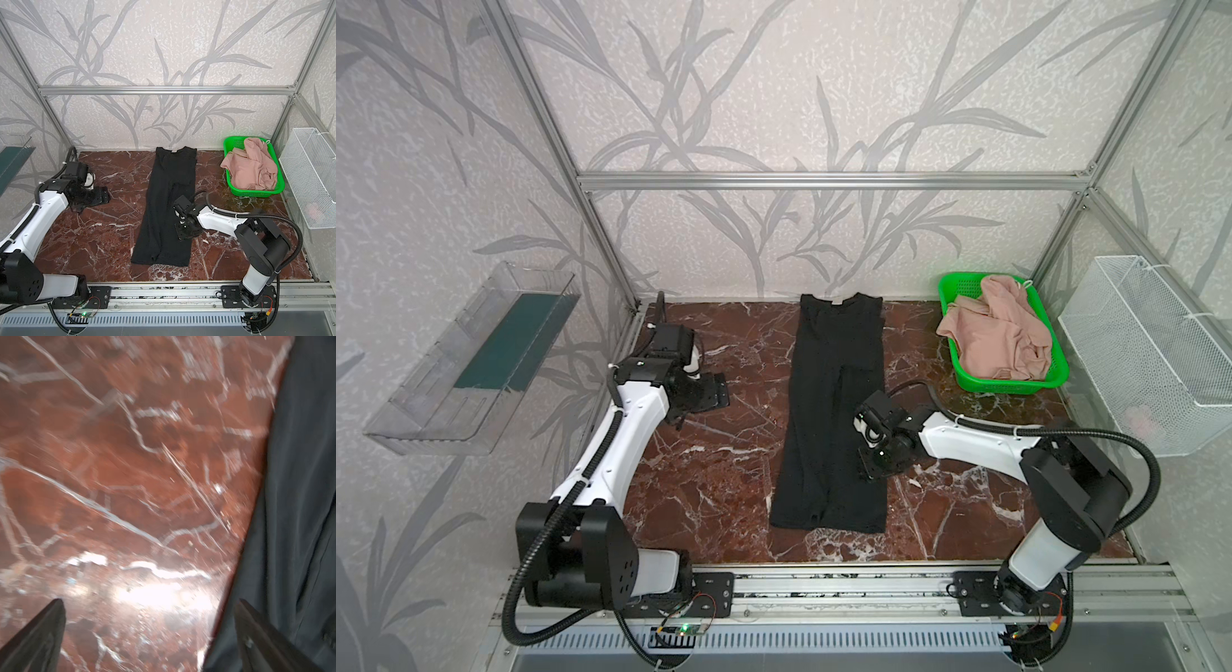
fingertip plane to the T-shirt at column 335, row 482:
20.5 centimeters
sideways offset of the T-shirt at column 335, row 482 from fingertips:
right 28.3 centimeters
